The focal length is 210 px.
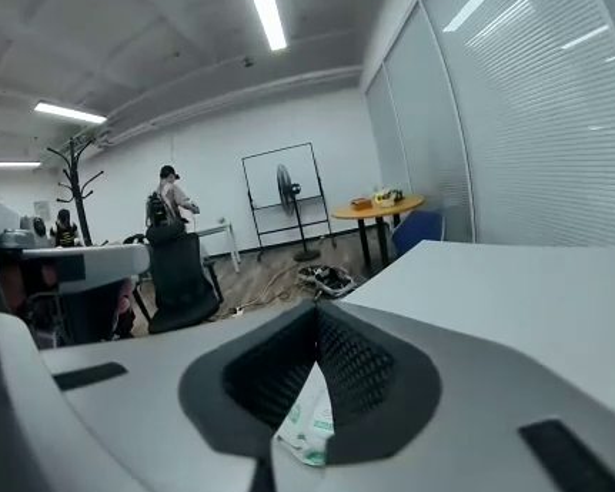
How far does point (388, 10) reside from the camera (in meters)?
1.316

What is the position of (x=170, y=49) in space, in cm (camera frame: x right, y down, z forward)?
(-243.4, -318.7, 237.9)

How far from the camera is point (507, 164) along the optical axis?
0.902 m

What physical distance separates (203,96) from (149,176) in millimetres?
2160

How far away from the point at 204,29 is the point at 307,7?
1.671m

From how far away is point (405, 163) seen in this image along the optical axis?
7.844ft

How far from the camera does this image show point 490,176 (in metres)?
1.082

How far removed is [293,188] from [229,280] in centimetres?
172.8

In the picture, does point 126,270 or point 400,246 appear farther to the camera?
point 400,246

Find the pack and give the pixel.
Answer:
[308,422]

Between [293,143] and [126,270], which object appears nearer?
[126,270]

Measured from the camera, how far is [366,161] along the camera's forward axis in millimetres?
3598

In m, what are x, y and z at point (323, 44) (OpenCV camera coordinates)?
(0.254, -3.593, 2.852)

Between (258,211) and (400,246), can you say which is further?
(258,211)

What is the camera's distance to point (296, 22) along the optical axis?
90.48 inches

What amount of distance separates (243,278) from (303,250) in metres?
1.145

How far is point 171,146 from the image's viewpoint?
3.877 m

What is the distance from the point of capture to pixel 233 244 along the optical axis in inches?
148.13
